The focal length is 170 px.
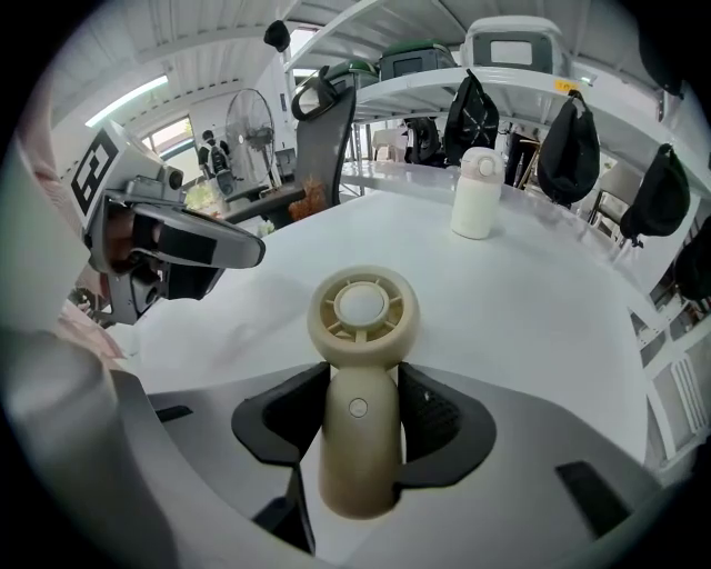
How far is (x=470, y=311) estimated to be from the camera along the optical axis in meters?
0.148

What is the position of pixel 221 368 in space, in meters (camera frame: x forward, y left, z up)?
(0.123, 0.136, -0.082)

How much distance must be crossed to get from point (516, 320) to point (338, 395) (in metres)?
0.176

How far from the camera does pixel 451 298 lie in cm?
16.3

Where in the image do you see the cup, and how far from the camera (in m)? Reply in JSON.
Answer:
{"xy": [476, 195], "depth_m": 0.199}

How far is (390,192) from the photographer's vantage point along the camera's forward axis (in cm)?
44.9

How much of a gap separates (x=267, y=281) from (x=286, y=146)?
4.658 m

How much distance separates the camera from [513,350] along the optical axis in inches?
4.40

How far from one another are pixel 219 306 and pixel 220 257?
13.0cm

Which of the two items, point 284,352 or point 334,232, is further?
point 334,232

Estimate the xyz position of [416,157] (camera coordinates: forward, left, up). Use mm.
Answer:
(1162, -437, 1043)

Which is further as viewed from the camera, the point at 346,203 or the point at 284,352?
the point at 346,203

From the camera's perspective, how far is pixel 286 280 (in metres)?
0.208

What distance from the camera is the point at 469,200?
211 mm

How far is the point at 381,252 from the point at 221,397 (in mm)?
252

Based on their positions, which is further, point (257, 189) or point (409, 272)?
point (257, 189)

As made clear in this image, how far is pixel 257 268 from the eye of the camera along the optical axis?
23.5 cm

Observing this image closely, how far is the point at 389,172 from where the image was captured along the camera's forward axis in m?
0.777
